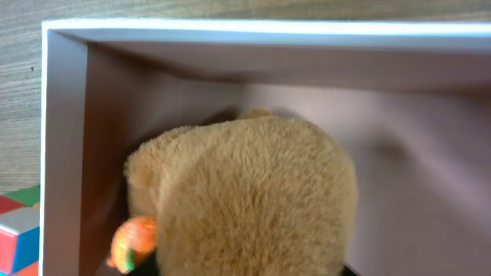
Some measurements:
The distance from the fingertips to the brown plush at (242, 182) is 3 cm.
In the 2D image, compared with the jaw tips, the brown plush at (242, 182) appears higher.
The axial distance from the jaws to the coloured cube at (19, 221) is 4 cm.
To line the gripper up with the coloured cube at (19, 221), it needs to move 13 cm left.
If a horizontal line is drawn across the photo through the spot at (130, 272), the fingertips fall above it.
